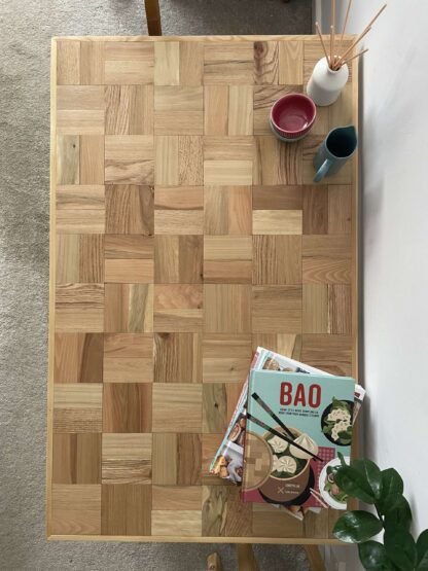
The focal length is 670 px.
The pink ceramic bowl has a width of 8.8 centimetres.
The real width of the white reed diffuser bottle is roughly 5.8 centimetres.
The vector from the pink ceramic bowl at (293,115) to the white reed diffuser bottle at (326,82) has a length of 8.3 centimetres.
